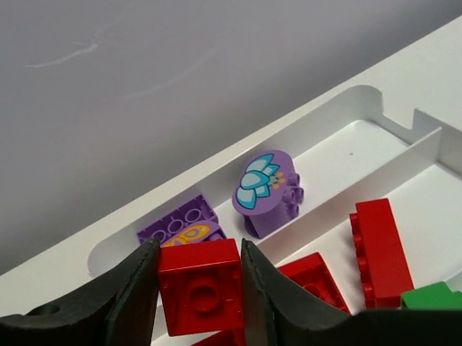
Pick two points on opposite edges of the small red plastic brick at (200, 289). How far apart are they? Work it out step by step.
True size ≈ 3.4 cm
Edges: (195, 243), (206, 331)
Apparent size = sqrt((206 - 195)^2 + (331 - 243)^2) = 89 px
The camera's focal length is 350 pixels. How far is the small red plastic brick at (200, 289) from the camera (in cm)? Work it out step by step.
Depth = focal length * true size / apparent size = 350 * 3.4 / 89 = 13.4 cm
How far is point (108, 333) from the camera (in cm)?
7.3
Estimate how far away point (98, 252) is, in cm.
27.8
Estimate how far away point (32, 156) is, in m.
0.330
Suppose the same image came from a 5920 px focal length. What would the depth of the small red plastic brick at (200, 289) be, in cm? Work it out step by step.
Depth = focal length * true size / apparent size = 5920 * 3.4 / 89 = 226.2 cm
